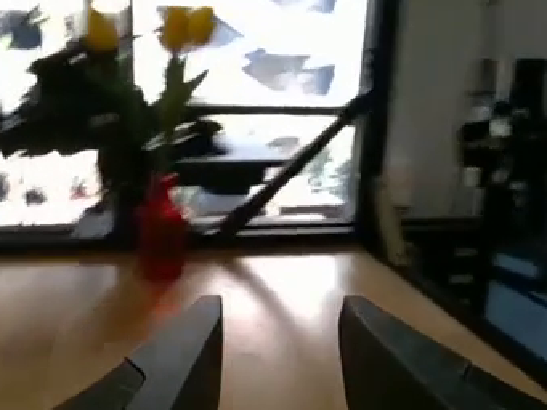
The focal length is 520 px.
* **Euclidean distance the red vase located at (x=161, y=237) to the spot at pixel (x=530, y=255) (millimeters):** 2856
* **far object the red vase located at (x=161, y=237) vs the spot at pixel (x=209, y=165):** spot at pixel (x=209, y=165)
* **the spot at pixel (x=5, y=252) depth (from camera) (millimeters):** 687
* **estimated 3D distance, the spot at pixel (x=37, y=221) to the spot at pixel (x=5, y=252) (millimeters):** 92
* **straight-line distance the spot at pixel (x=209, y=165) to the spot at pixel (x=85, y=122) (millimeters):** 555
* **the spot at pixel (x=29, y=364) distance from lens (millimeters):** 433
